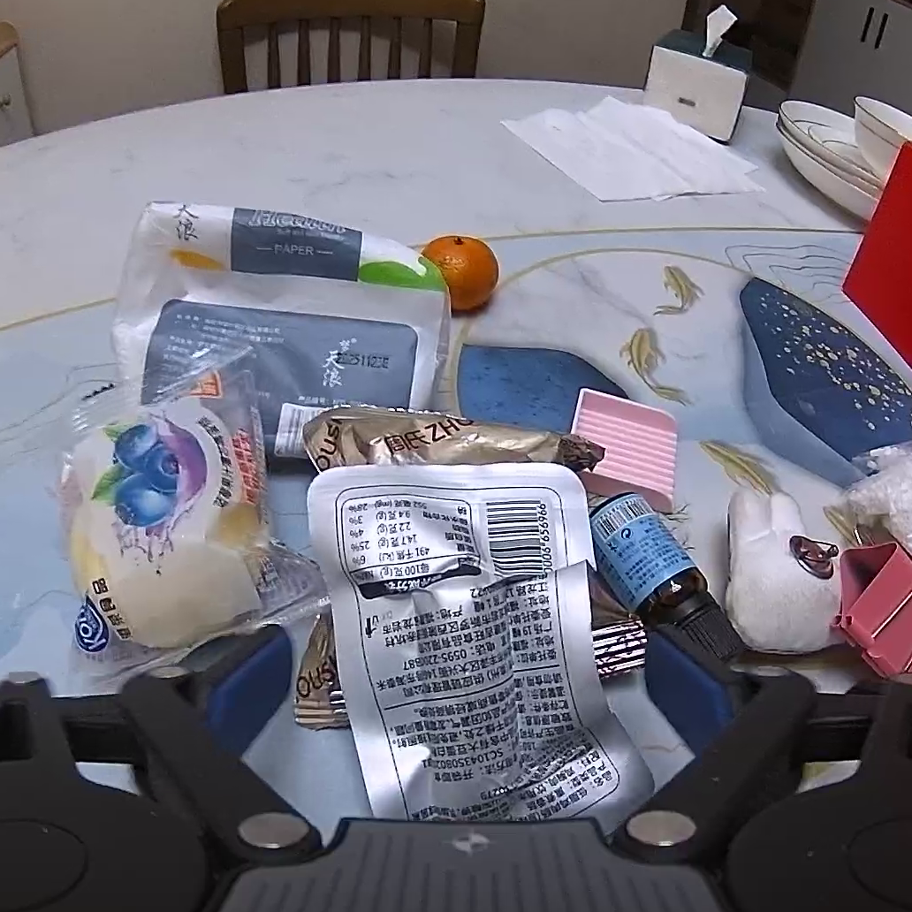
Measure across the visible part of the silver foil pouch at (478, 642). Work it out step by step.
Real size ≈ 5.9 cm
Edge pixels: (339, 669), (590, 622)
Size in pixels = √((590 - 339)² + (669 - 622)²) = 255 px
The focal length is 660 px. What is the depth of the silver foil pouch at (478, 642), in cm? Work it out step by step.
Depth = focal length × real size / size in pixels = 660 × 5.9 / 255 = 15.3 cm
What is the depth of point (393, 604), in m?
0.146
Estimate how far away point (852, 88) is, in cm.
183.1
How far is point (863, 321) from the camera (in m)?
0.338
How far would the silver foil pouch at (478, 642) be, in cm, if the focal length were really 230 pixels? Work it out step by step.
Depth = focal length × real size / size in pixels = 230 × 5.9 / 255 = 5.3 cm
